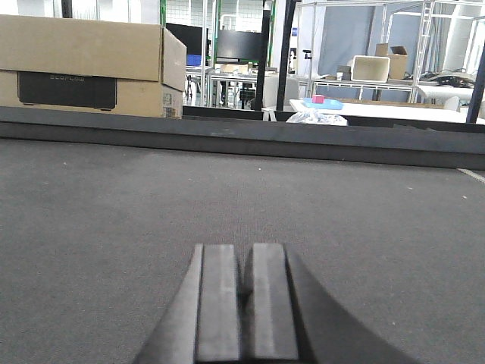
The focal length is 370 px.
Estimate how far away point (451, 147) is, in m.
0.88
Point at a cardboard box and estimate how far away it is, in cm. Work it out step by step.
Position in the image: (92, 66)
Opposite edges: (88, 111), (94, 20)
Apparent size = √((94 − 88)² + (111 − 20)²) = 91 px
Actual size ≈ 21.2 cm
Distance = focal length × actual size / apparent size = 370 × 21.2 / 91 = 86.2 cm
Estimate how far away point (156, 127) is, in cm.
90.0
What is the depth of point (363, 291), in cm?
41.0
